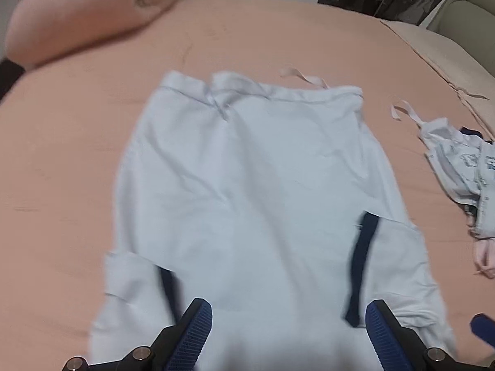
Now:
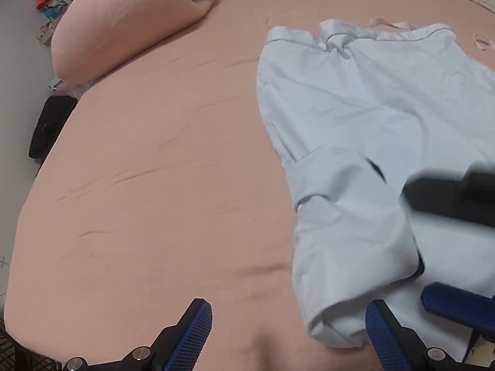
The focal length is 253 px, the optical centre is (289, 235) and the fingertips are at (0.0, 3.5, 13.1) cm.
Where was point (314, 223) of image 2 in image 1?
[104, 325]
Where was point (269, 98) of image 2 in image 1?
[129, 162]
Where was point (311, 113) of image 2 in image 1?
[150, 193]
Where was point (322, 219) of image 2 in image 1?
[110, 322]
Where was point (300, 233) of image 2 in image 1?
[94, 330]
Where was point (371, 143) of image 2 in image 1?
[186, 241]
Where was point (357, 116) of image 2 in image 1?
[187, 206]
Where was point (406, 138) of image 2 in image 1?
[220, 240]
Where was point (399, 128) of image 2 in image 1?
[218, 226]
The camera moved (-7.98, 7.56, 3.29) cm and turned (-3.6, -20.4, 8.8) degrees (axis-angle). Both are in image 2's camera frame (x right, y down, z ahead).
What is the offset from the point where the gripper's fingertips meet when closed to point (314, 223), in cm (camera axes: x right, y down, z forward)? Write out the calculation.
Same point in image 1: (104, 325)
Lens distortion: too large to triangulate
Depth ~ 14.5 cm
Right of the camera = (x - centre x) * depth / focal length = (314 - 289) * 14.5 / 253 = 1.4 cm
Down from the camera = (y - centre y) * depth / focal length = (223 - 235) * 14.5 / 253 = -0.7 cm
Offset = (right, down, depth) - fingertips = (1.4, -0.7, 14.5) - (0.0, 3.5, 13.1) = (1.4, -4.2, 1.4) cm
Would the fingertips close on that exact spot? no
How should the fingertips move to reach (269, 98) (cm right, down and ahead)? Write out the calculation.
Same point in image 1: (129, 162)
Lens distortion: too large to triangulate
Depth ~ 25.3 cm
Right of the camera ~ -2.2 cm
Down from the camera ~ -15.3 cm
Offset = (right, down, depth) - fingertips = (-2.2, -15.3, 25.3) - (0.0, 3.5, 13.1) = (-2.2, -18.8, 12.2) cm
Would the fingertips close on that exact spot? no
